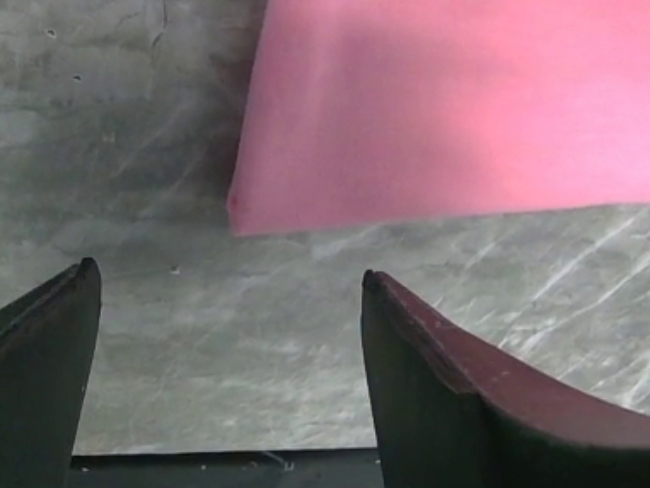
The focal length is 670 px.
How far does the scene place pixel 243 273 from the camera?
0.181 meters

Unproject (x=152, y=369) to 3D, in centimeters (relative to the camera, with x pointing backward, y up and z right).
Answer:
(-19.4, -3.7, -5.1)

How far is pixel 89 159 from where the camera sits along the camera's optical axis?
0.143m

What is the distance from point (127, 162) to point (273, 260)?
2.03 inches

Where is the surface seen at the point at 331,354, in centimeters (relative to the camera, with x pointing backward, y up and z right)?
(-21.7, -3.5, 0.2)

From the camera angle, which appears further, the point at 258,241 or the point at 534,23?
the point at 258,241

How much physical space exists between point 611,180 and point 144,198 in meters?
0.126

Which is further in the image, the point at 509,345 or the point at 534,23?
the point at 509,345

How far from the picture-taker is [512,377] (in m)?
0.091

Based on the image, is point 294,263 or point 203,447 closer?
point 294,263

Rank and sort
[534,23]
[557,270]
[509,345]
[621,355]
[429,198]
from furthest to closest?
[621,355] > [509,345] > [557,270] > [429,198] > [534,23]

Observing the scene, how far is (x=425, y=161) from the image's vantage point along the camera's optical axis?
0.537 ft

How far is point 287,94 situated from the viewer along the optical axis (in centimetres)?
14.1

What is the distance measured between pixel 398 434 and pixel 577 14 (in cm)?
10.1

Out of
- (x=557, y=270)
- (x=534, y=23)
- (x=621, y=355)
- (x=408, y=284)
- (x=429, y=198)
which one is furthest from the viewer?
(x=621, y=355)

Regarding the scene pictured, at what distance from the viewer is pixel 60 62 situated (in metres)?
0.126

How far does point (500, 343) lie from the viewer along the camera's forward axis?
0.245m

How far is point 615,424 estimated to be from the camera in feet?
0.237

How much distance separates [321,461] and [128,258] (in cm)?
12.9

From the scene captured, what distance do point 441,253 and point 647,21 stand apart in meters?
0.080

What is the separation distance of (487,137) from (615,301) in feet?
0.381

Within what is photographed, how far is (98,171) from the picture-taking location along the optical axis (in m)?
0.145

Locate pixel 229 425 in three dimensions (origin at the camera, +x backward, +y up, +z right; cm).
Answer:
(-22.4, -6.0, -3.2)
